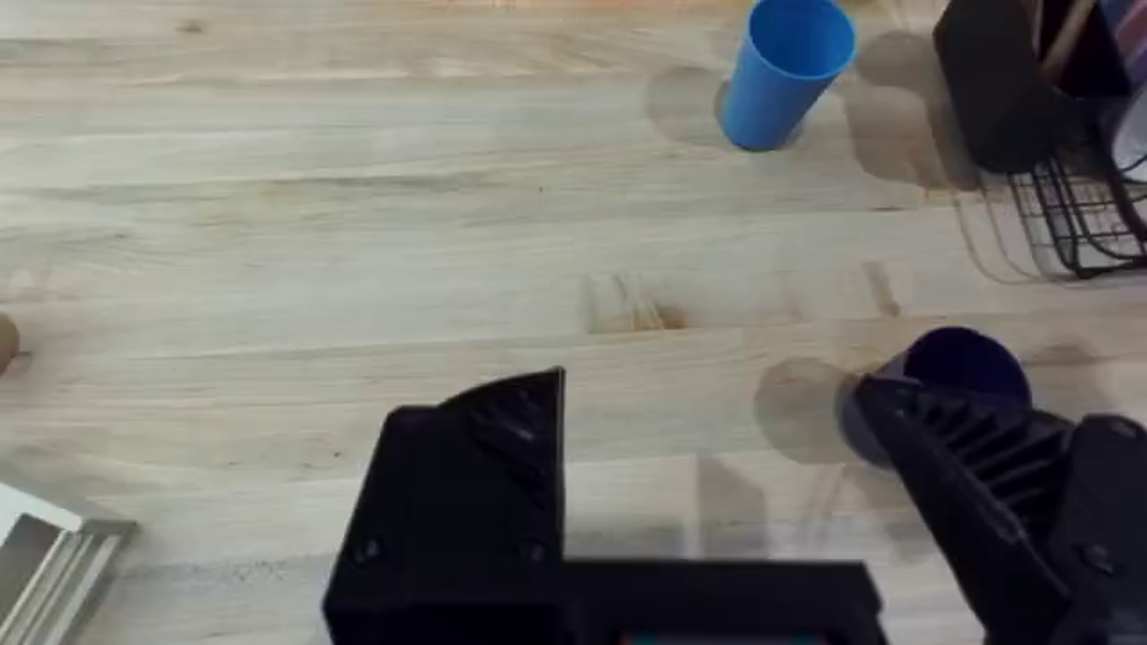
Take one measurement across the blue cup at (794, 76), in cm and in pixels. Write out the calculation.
Real size ≈ 6.0 cm
Opposite edges: (739, 60), (825, 85)
Size in the image = √((825 - 739)² + (85 - 60)²) = 90 px
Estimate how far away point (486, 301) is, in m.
0.483
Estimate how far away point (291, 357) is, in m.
0.462
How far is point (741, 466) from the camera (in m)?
0.455
